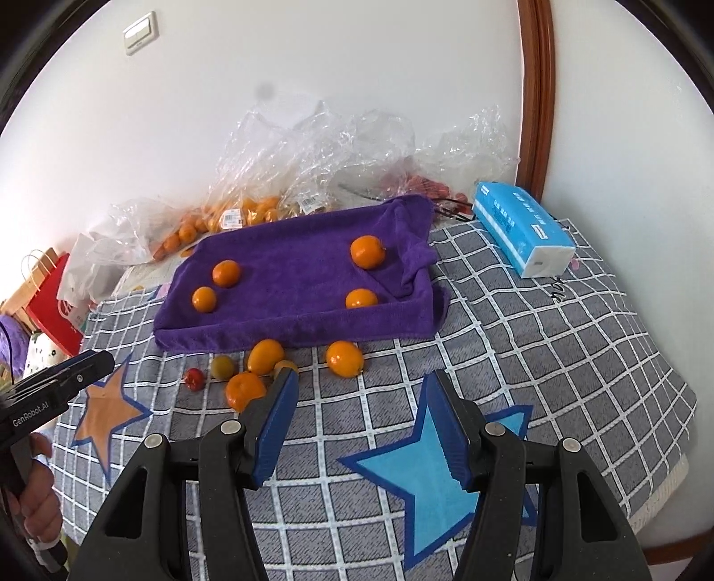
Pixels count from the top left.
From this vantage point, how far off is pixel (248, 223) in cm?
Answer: 44 cm from the camera.
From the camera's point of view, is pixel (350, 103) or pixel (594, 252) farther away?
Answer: Looks like pixel (350, 103).
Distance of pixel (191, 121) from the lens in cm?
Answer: Maybe 38 cm.
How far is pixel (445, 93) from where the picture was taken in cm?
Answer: Its depth is about 40 cm.
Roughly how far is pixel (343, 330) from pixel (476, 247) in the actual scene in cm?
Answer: I'd say 21 cm.
